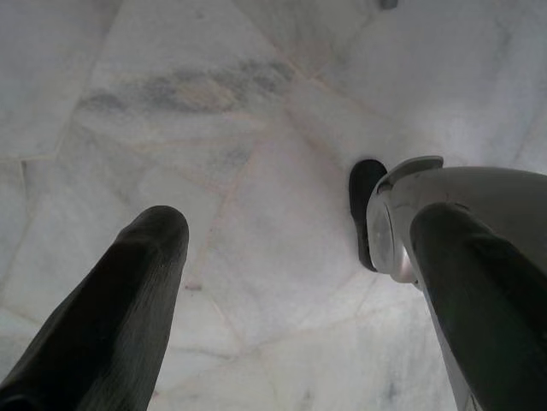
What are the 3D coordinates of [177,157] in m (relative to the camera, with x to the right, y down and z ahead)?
(-0.169, -0.081, 0.590)

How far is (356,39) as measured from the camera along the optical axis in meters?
0.560

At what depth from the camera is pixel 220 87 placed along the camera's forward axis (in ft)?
1.887

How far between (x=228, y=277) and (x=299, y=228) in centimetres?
15.3

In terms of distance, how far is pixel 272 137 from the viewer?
581mm

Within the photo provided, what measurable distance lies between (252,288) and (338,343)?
0.184 metres

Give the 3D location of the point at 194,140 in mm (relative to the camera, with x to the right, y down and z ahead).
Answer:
(-139, -108, 586)

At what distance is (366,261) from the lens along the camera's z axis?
0.596 m

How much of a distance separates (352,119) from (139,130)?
360 mm

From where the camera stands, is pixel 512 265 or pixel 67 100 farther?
pixel 67 100

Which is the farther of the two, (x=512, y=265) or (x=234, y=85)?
(x=234, y=85)

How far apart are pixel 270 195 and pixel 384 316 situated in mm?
291

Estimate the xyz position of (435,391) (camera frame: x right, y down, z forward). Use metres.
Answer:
(0.288, 0.337, 0.618)

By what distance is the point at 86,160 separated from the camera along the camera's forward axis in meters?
0.596

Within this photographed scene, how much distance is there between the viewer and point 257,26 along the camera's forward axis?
0.563 metres

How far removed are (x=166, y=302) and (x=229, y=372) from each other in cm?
62.1

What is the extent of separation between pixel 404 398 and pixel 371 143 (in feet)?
1.516

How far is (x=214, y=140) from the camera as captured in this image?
585 millimetres

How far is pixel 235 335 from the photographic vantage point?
621 mm

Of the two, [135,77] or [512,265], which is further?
[135,77]

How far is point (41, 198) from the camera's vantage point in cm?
60.6
